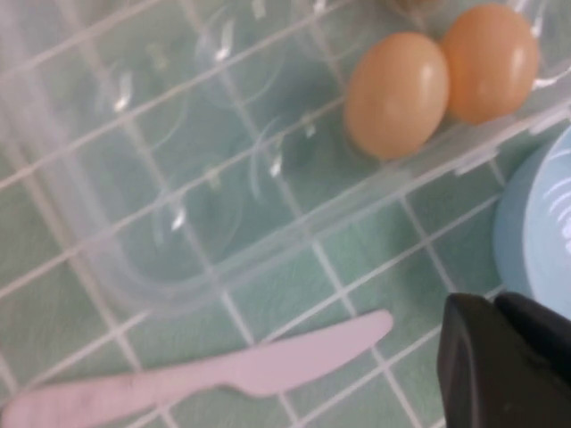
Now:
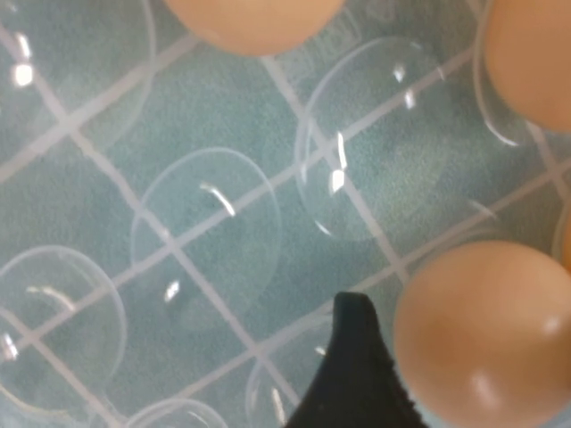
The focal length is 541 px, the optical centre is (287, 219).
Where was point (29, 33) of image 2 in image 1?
out of view
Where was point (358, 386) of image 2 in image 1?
on the gripper
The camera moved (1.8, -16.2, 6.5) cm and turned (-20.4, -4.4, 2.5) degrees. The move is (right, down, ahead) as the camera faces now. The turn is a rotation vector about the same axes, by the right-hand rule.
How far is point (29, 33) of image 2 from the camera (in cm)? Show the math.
In image 1: out of view, so can't triangulate
Estimated depth ≈ 13.8 cm
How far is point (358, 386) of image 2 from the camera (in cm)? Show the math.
In image 1: it moves with the camera, so can't triangulate
Estimated depth ≈ 7.6 cm
